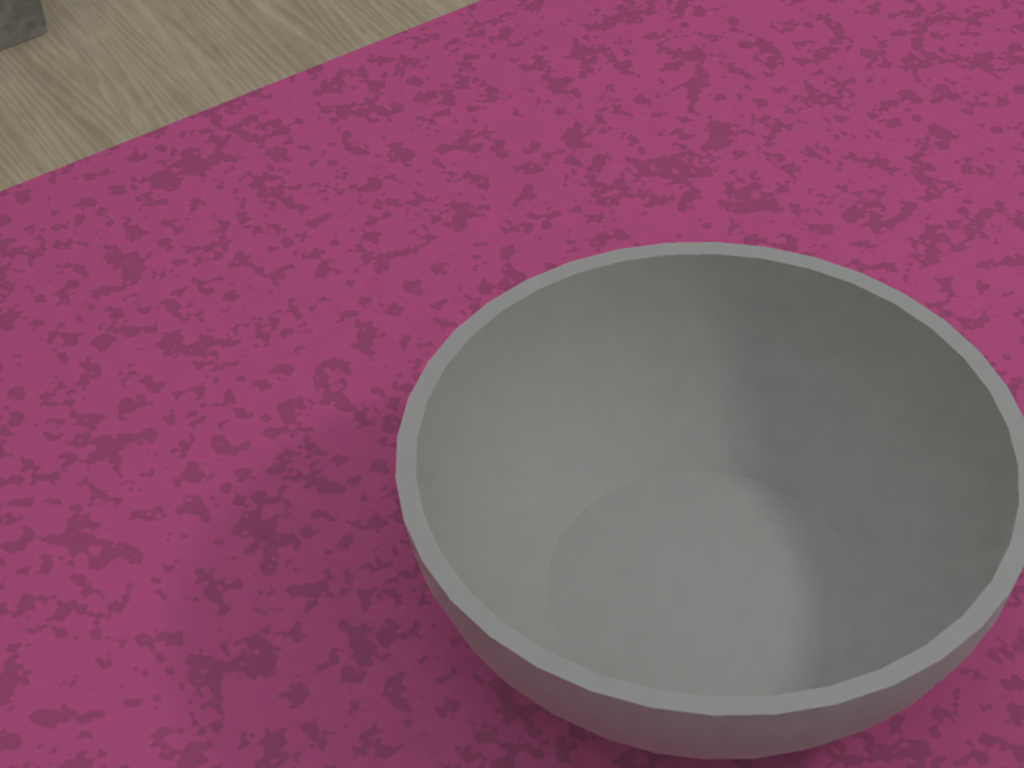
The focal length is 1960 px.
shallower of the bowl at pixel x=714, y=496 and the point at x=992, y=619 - the point at x=992, y=619
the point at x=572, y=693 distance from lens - 26.3 centimetres
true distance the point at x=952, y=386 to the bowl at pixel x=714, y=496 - 4.4 centimetres
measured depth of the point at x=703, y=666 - 30.1 centimetres
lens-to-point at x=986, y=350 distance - 35.6 centimetres
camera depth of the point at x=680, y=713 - 25.8 centimetres
